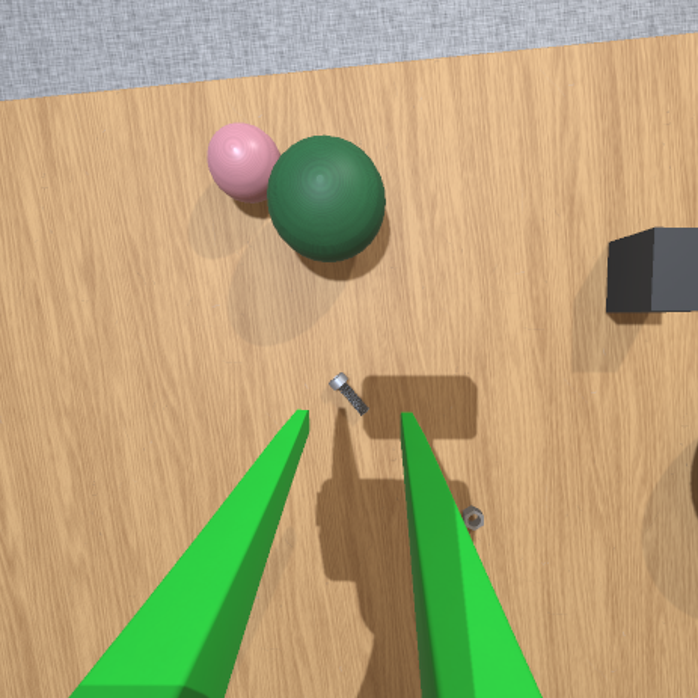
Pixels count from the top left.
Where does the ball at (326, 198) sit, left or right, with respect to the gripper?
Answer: left
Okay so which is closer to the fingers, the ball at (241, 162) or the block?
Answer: ball
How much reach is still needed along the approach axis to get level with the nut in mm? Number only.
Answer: 58
